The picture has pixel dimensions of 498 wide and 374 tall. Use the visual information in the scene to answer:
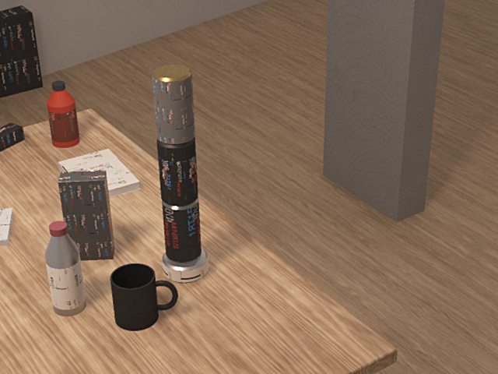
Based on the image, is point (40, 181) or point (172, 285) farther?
point (40, 181)

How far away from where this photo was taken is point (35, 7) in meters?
4.37

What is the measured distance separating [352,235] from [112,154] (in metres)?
1.40

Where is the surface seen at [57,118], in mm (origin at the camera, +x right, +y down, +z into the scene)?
(-446, -158, 2062)

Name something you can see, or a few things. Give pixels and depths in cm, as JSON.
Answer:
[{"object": "mug", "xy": [138, 301], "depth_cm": 148.3}, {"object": "can", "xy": [177, 173], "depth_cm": 152.2}]

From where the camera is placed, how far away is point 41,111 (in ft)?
13.71

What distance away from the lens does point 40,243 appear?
5.744 ft

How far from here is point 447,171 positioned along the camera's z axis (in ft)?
11.85

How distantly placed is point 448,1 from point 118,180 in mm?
4000

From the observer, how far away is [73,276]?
1.52 m

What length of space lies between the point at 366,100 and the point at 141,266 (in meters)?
1.85

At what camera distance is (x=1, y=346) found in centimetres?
148.5

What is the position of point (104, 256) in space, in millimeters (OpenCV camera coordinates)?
(-276, 133, 1694)

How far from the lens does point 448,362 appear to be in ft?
8.61

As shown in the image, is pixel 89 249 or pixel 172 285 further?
pixel 89 249

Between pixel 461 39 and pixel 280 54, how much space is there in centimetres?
101.8

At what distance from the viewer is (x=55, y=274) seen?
4.943ft

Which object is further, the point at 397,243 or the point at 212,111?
the point at 212,111
